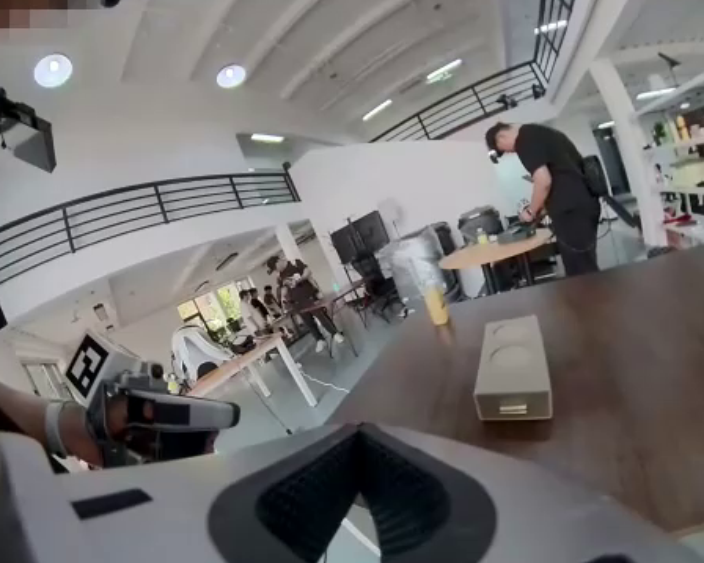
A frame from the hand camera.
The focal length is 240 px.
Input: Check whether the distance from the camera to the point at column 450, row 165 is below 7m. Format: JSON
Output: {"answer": true}
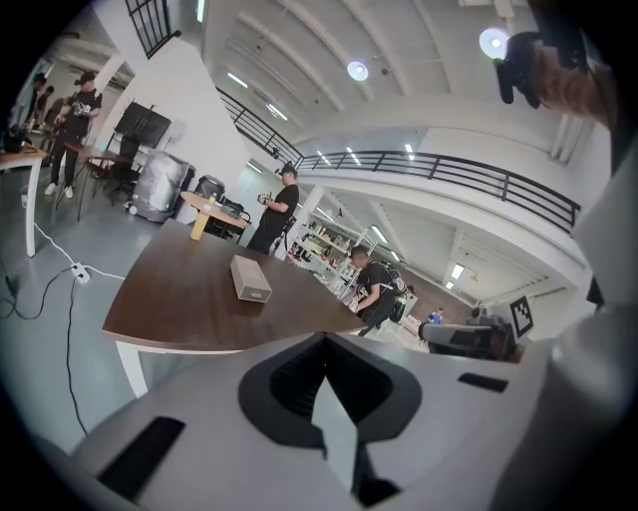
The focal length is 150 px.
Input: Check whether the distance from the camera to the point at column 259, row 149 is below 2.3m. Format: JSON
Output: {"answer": false}
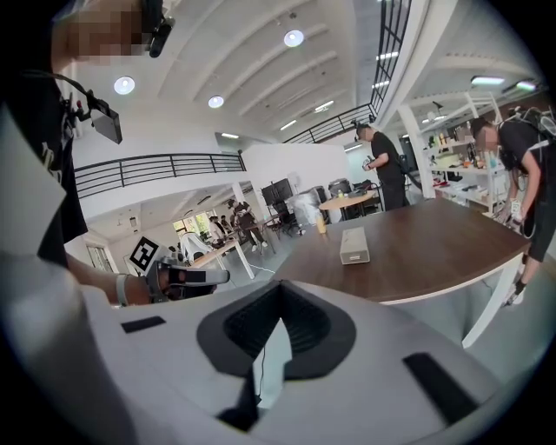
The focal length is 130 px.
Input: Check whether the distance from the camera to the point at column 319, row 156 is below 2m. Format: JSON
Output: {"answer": false}
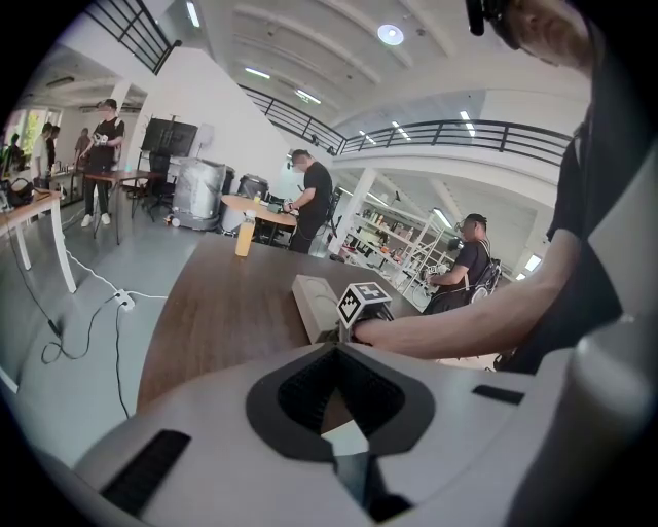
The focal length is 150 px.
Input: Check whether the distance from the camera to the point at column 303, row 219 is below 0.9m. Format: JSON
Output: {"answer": false}
